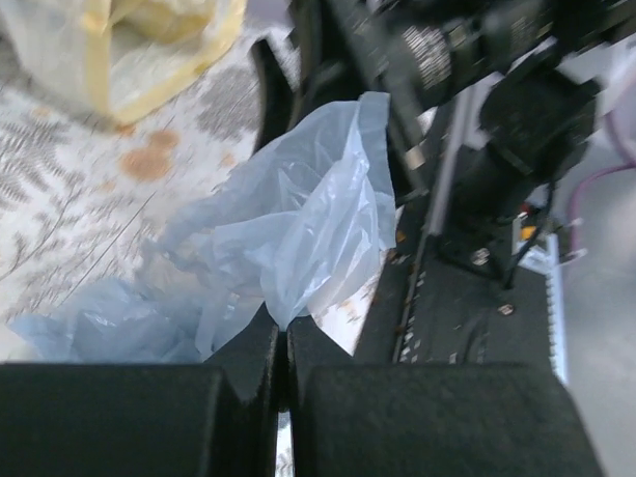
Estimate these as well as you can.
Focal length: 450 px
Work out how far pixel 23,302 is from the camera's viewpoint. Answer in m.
0.290
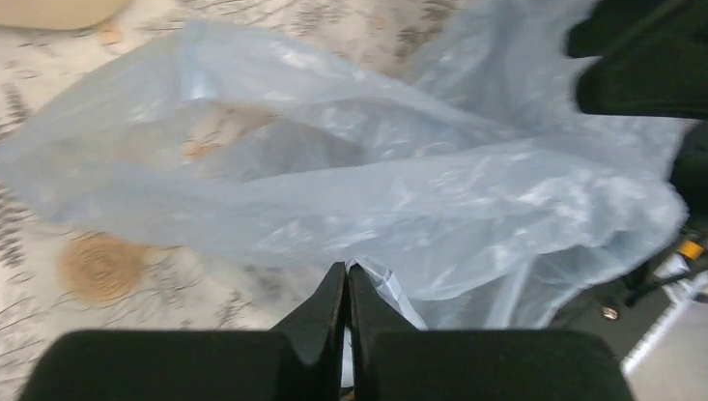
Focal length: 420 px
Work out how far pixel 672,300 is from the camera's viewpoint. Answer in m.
0.349
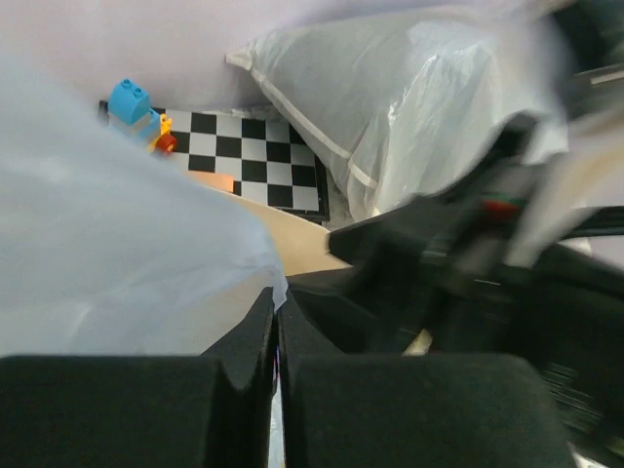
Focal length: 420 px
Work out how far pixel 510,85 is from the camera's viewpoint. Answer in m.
0.440
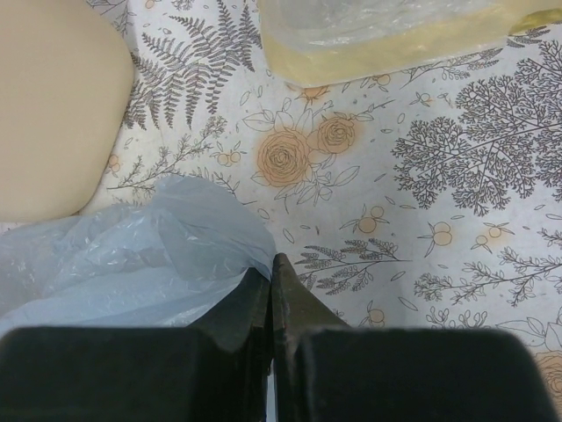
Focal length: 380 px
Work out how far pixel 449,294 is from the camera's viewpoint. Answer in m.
0.239
